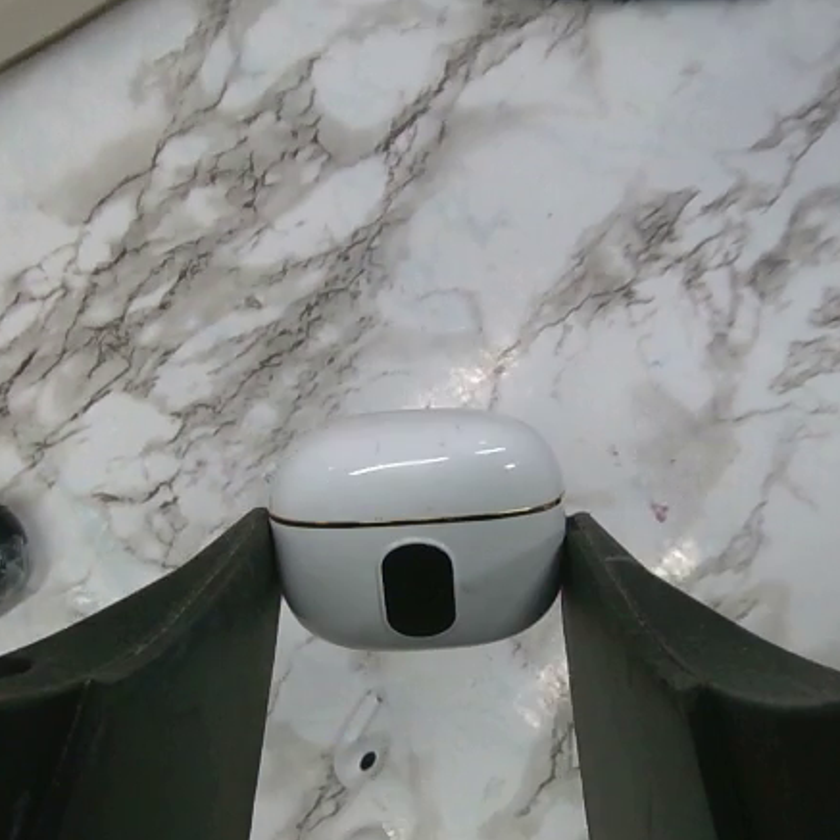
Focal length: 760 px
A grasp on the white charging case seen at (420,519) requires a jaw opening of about 0.052 m.
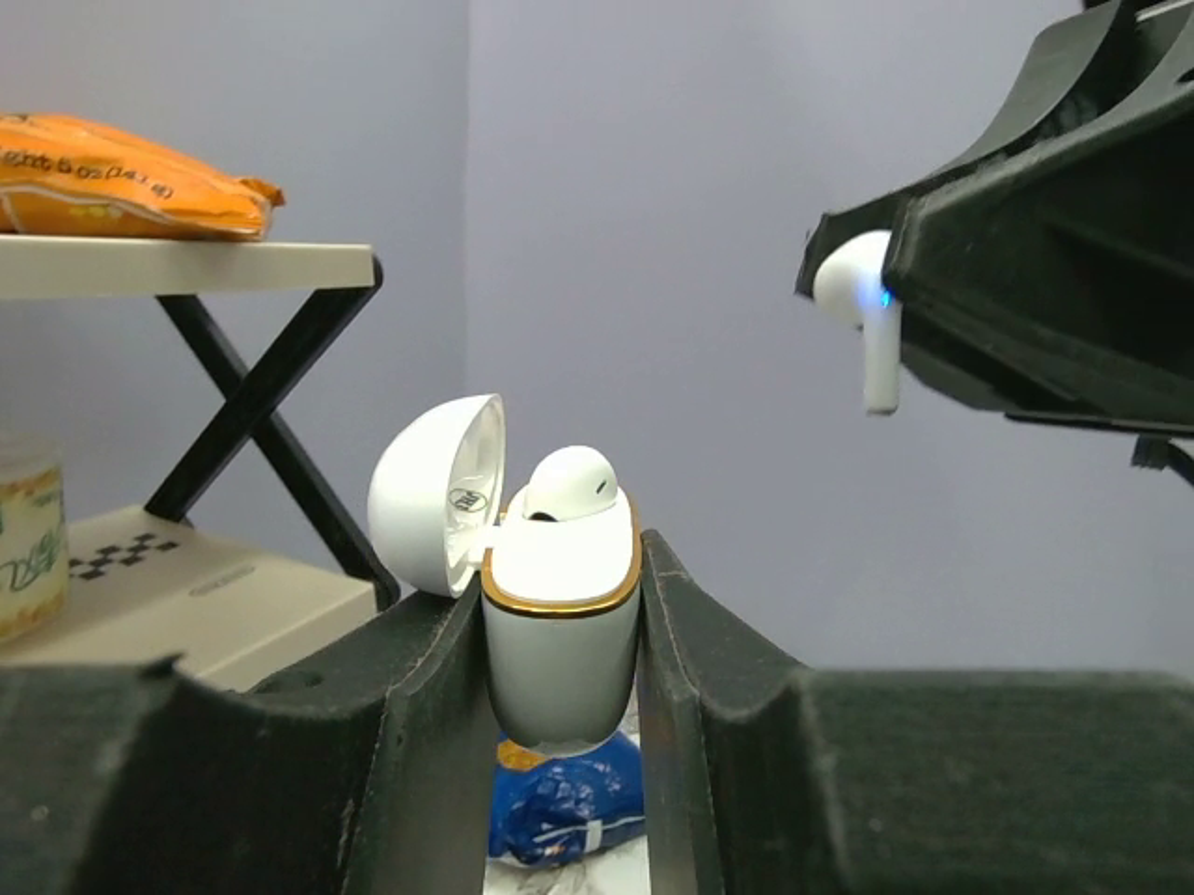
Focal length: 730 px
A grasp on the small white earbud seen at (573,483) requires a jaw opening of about 0.015 m.
